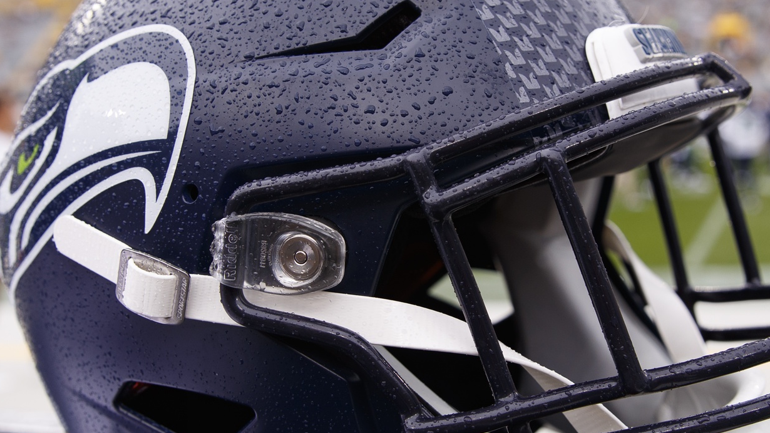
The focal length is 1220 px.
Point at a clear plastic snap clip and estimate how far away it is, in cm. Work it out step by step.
Position in the image: (277, 253)
Endpoints: (212, 249), (345, 257)
Apparent size = sqrt((345 - 212)^2 + (257 - 249)^2) = 133 px
Actual size ≈ 4.7 cm
Distance from the camera = focal length * actual size / apparent size = 1220 * 4.7 / 133 = 43.1 cm
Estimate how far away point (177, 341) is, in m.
0.463
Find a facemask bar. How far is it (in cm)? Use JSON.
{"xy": [617, 339], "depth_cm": 39.7}
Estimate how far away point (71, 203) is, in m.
0.480
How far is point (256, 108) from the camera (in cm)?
44.4
